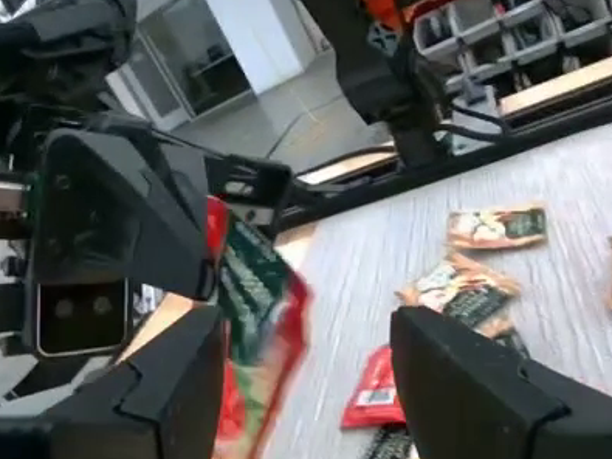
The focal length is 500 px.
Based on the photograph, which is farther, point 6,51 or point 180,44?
point 180,44

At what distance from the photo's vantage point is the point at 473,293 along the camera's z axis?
382mm

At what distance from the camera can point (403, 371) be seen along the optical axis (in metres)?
0.098

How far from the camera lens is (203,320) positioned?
0.297ft

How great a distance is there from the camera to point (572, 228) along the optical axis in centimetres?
39.8

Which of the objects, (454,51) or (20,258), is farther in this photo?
(454,51)

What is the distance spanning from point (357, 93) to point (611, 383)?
36.2 centimetres

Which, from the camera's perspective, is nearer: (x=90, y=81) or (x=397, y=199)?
(x=90, y=81)

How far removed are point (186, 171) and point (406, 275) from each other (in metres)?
0.298

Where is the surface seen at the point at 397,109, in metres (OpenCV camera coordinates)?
(0.098, -0.131, 0.559)

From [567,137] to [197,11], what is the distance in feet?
14.307

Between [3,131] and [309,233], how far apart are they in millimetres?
417

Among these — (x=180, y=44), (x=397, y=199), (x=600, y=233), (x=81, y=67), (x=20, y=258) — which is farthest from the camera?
(x=180, y=44)

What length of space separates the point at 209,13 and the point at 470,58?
2886 millimetres

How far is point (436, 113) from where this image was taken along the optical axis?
566 mm

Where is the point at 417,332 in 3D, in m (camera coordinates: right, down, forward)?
(0.020, 0.018, 0.092)

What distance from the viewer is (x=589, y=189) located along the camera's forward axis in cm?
43.0

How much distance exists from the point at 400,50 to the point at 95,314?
1.442 ft

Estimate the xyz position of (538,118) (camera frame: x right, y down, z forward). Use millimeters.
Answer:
(244, -117, 552)

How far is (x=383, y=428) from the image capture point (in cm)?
31.0

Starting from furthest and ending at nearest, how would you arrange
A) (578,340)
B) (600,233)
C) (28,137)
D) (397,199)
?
(397,199) > (600,233) > (578,340) > (28,137)

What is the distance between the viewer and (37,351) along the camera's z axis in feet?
0.660

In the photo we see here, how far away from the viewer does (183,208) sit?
0.560 feet
